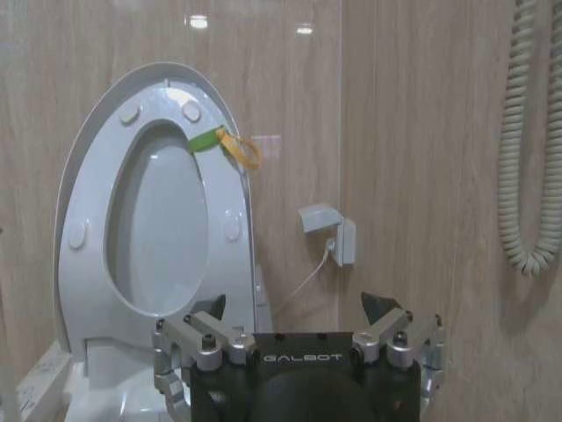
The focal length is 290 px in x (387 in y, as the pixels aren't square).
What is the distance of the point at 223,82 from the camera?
886 millimetres

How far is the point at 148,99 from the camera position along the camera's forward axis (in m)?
0.62

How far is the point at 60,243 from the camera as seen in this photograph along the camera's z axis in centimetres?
55.3

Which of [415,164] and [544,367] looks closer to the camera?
[544,367]

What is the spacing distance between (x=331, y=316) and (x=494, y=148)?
2.334 feet

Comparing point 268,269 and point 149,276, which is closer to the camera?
point 149,276

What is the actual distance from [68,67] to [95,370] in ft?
2.22

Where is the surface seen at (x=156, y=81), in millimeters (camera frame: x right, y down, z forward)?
(-293, -228, 652)

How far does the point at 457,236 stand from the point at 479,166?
8.1 centimetres

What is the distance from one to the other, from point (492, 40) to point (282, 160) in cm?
64.1

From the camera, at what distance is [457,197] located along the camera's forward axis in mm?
402

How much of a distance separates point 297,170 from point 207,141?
396 millimetres

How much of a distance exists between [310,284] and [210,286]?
1.537ft

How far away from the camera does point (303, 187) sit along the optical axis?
0.94 metres

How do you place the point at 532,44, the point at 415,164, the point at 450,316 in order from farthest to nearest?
the point at 415,164 → the point at 450,316 → the point at 532,44

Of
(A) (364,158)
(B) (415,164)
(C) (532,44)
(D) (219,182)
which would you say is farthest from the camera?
(A) (364,158)

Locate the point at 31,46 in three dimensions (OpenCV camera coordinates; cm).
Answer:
(-73.7, -36.4, 82.0)

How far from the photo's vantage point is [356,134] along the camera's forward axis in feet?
2.60

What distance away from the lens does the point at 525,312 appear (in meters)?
0.30

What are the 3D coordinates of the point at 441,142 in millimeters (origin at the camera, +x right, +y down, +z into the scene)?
(245, -81, 435)

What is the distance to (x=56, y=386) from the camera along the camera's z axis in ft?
1.85

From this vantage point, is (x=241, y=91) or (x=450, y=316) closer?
(x=450, y=316)

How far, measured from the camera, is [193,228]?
2.047 feet
